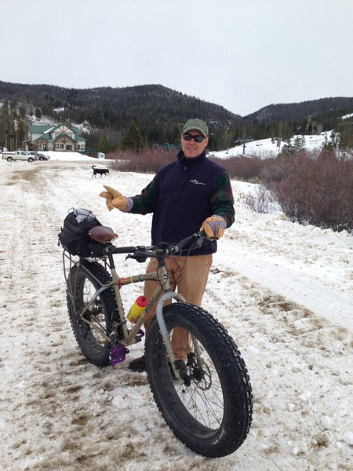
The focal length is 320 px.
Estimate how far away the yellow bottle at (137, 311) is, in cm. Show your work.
Endpoints: (145, 297), (129, 321)
Real size ≈ 22.3 cm
Size in the image = sqrt((145 - 129)^2 + (321 - 297)^2) = 29 px
Depth = focal length * real size / size in the image = 320 * 22.3 / 29 = 246.1 cm
